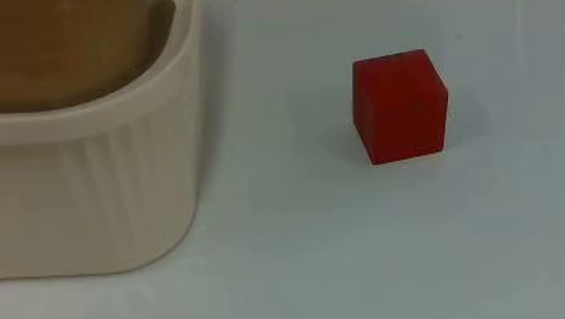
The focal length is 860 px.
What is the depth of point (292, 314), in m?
0.478
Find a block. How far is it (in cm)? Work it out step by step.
Location: (399, 105)
Edges: (391, 55), (411, 159)
Apparent size = √((411 − 391)² + (159 − 55)²) = 106 px
Real size ≈ 6.7 cm
Depth = focal length × real size ÷ apparent size = 860 × 6.7 ÷ 106 = 54.4 cm
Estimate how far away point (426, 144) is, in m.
0.556
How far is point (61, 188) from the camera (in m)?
0.433
